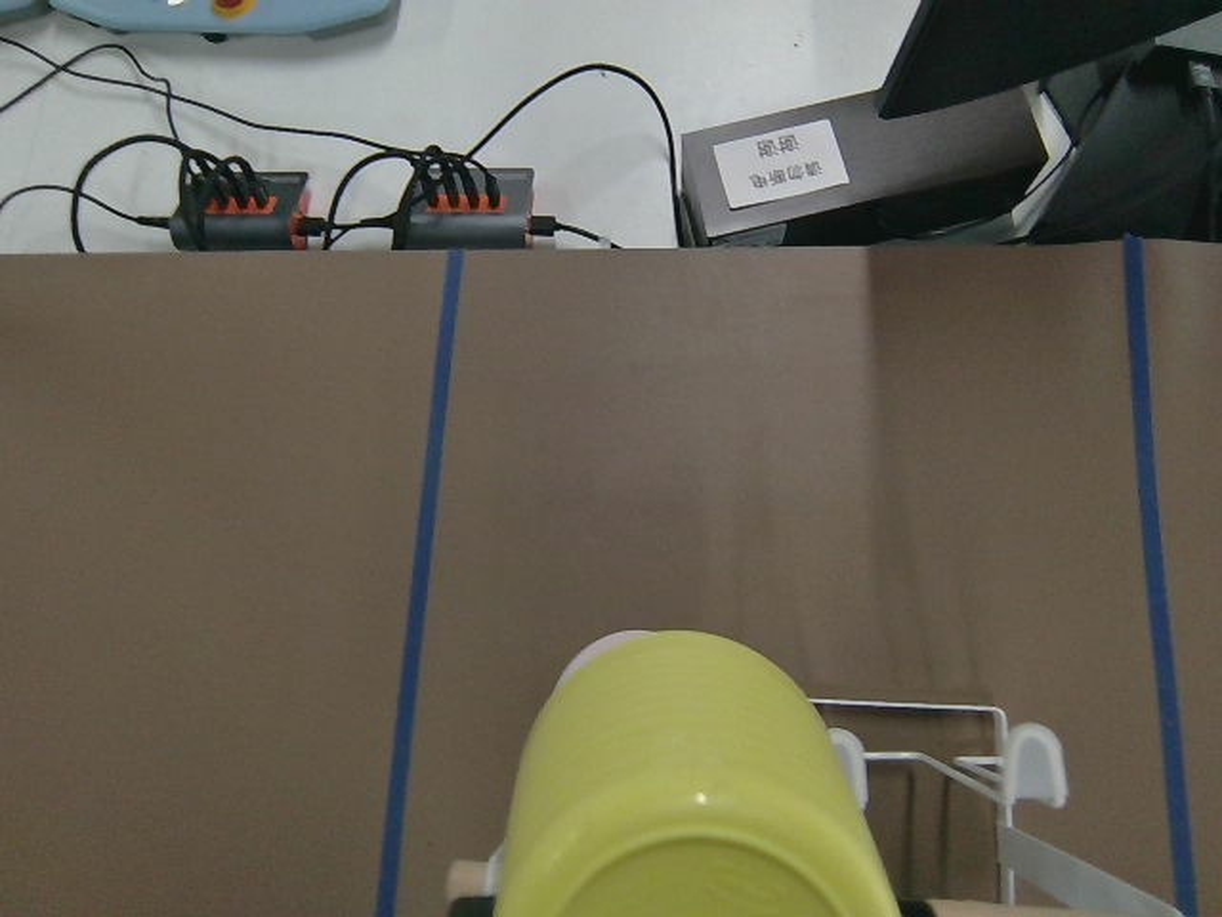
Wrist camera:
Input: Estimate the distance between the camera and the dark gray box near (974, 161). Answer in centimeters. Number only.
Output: 57.6
